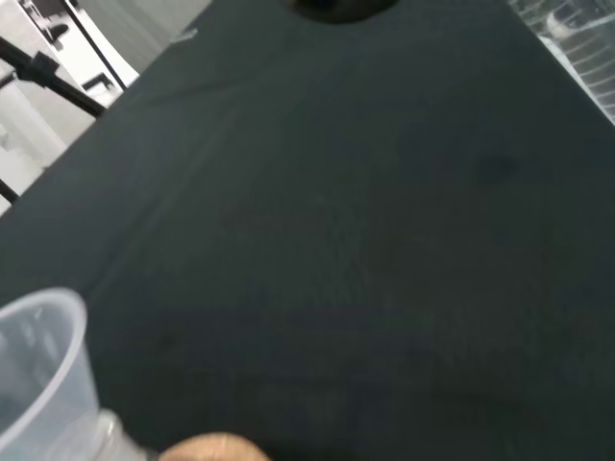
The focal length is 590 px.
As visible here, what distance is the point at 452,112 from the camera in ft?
1.298

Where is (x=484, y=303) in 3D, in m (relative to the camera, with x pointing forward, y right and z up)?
(0.272, 0.080, -0.034)

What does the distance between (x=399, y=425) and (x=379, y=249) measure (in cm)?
10.9

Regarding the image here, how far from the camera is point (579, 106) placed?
1.132ft

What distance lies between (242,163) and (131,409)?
0.704ft

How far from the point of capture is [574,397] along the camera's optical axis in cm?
22.4

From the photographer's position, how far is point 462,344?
0.857ft

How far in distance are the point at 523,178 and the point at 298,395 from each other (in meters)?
0.167

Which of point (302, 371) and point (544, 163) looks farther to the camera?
point (544, 163)

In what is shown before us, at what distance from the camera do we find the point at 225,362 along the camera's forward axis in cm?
31.4

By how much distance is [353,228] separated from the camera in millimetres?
351

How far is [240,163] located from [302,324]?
19.5 centimetres

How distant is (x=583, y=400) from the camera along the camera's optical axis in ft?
0.728

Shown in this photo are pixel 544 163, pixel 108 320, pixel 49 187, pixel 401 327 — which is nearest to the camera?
pixel 401 327

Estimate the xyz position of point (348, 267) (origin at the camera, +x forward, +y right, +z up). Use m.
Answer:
(0.327, 0.021, -0.020)

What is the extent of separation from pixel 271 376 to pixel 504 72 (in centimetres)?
26.1

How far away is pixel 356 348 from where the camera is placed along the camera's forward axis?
0.284m

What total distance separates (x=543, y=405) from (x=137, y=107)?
559 mm

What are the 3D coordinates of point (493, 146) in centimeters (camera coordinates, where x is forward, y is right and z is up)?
(35.1, 10.9, 5.1)

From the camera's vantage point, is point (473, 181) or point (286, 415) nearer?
point (286, 415)

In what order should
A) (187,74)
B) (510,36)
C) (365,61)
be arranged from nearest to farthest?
(510,36) → (365,61) → (187,74)

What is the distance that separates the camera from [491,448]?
224 mm

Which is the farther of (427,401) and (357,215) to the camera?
(357,215)
